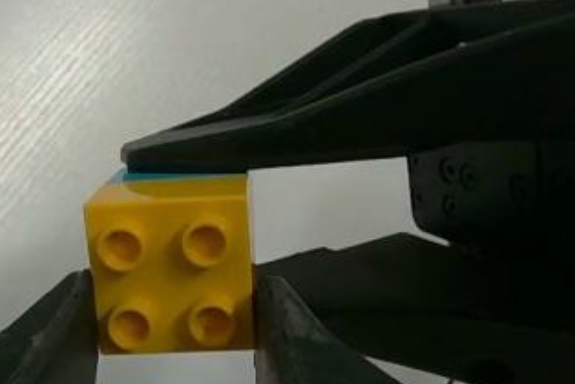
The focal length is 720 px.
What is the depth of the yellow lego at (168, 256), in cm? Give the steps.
Real size ≈ 3.6 cm
Endpoints: (165, 177), (173, 349)
Apparent size = sqrt((173 - 165)^2 + (349 - 177)^2) = 172 px
Depth = focal length * real size / apparent size = 720 * 3.6 / 172 = 15.1 cm
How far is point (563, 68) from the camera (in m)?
0.12
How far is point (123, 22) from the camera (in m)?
0.44
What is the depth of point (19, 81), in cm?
41.0
